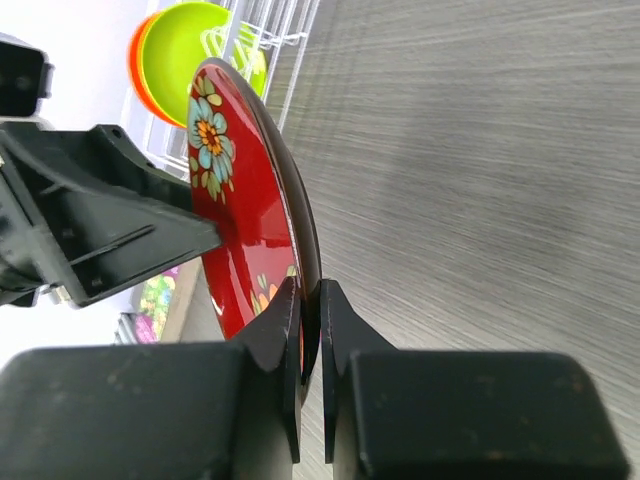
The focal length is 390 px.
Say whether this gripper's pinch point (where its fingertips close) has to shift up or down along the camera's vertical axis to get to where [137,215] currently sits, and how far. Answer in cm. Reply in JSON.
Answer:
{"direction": "up", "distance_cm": 3.0}

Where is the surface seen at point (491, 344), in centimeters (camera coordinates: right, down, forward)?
(11.1, 6.8, 25.4)

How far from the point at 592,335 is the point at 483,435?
230 mm

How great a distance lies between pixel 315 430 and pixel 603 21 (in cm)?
37.1

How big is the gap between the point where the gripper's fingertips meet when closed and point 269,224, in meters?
0.04

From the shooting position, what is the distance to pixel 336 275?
36.6 cm

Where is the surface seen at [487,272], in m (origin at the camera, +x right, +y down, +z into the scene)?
(0.111, 0.022, 0.261)

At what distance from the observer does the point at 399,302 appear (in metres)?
0.31

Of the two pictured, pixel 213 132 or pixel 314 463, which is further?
pixel 314 463

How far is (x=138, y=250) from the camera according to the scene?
0.21m

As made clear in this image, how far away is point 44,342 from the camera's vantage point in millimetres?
751

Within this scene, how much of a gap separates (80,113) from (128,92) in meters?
0.09

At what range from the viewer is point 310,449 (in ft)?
1.17

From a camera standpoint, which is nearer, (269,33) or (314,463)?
(314,463)

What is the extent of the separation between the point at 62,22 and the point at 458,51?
62.8cm

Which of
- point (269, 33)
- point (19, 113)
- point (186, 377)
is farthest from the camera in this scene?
point (269, 33)

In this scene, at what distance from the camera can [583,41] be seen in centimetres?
23.6

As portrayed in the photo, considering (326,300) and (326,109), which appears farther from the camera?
(326,109)

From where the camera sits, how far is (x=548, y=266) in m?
0.23

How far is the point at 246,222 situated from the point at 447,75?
8.36 inches

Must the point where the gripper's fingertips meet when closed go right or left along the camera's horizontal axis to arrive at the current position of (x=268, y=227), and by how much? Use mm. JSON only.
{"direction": "left", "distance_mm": 21}

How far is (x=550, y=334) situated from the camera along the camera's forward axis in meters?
0.23

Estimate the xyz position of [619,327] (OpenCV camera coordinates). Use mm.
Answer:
(157, 46, 204)

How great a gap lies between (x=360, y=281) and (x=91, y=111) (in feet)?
1.96

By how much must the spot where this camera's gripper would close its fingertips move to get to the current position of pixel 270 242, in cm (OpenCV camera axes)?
(-2.0, -1.7, 2.8)

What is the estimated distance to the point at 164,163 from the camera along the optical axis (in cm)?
75.2

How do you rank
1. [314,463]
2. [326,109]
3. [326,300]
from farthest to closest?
[326,109], [314,463], [326,300]
